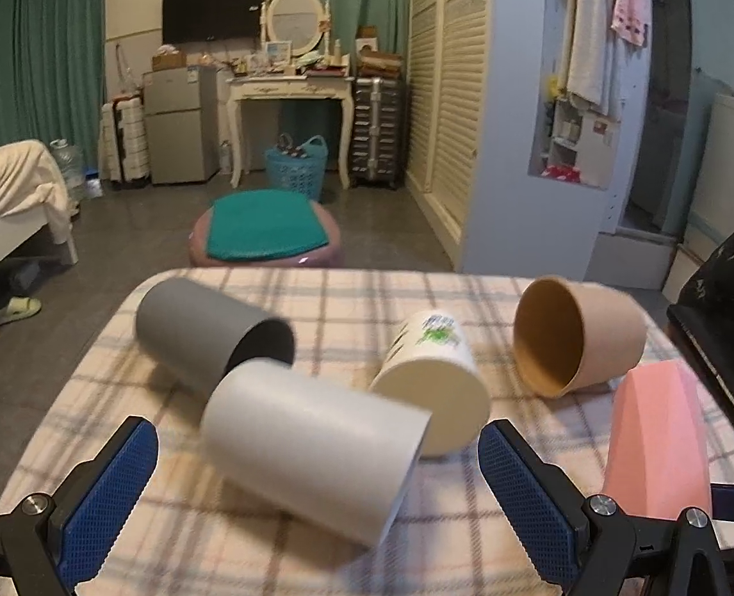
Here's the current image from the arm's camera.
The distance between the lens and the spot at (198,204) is 7 feet.
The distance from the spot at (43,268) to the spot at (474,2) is 7 feet.
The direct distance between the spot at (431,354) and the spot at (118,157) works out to 9 feet.
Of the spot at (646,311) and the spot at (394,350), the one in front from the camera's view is the spot at (394,350).
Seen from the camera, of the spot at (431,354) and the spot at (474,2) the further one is the spot at (474,2).
